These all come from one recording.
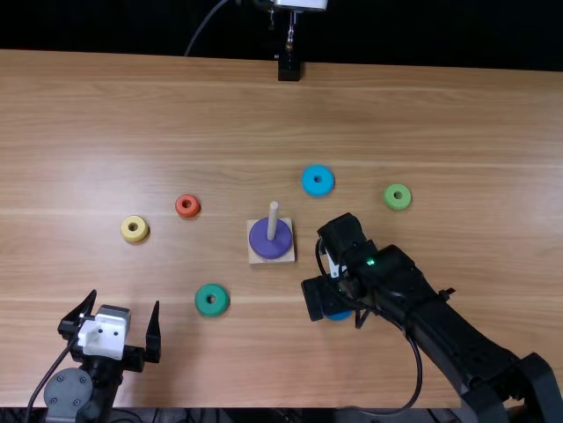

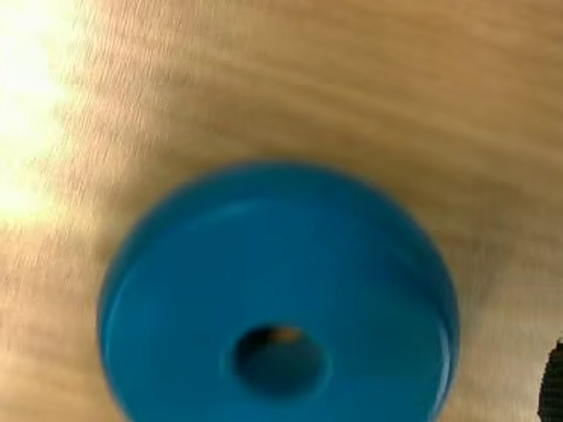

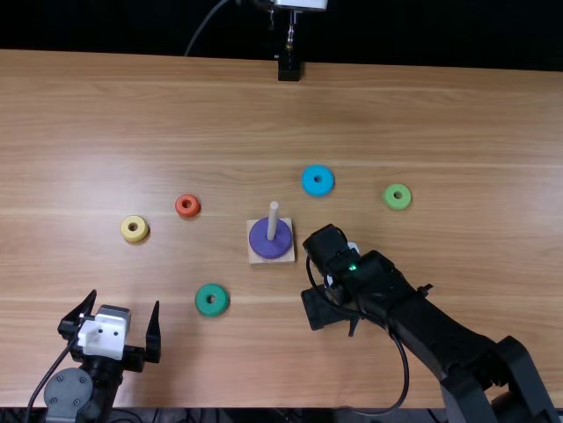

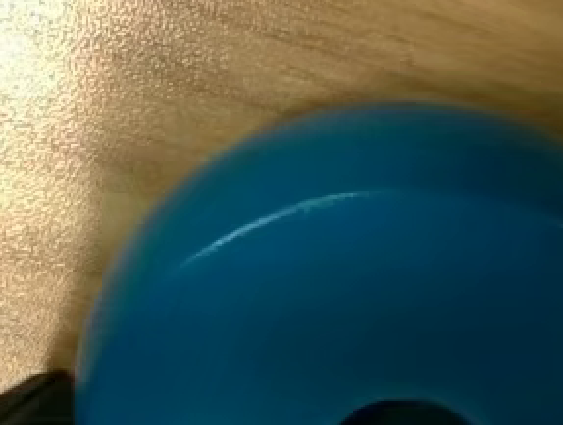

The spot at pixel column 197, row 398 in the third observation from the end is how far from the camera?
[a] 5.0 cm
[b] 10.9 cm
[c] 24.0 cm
[b] 10.9 cm
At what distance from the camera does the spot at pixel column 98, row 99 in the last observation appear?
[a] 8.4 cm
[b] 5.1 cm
[a] 8.4 cm
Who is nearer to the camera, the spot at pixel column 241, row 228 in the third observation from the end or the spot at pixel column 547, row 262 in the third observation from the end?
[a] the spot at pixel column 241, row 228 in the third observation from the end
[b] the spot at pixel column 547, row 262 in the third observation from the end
[a] the spot at pixel column 241, row 228 in the third observation from the end
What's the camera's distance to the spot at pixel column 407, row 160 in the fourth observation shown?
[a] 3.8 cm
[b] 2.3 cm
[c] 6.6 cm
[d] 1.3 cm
[c] 6.6 cm
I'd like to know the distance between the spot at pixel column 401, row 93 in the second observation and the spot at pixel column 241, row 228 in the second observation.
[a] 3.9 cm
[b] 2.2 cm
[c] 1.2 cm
[a] 3.9 cm
